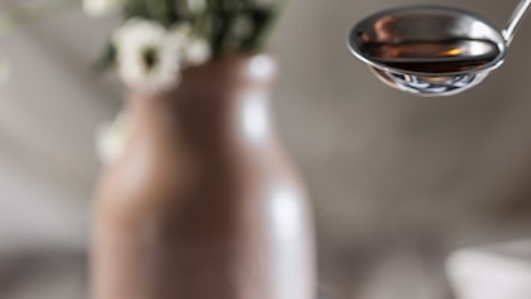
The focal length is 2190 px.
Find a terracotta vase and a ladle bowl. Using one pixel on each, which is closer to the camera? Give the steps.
Terracotta vase: at (204, 254), depth ≈ 100.1 cm
Ladle bowl: at (428, 48), depth ≈ 70.1 cm
Compare the depths: 70.1 < 100.1
Answer: ladle bowl
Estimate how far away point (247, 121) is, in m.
1.018
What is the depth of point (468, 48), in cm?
69.9
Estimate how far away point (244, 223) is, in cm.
100.5
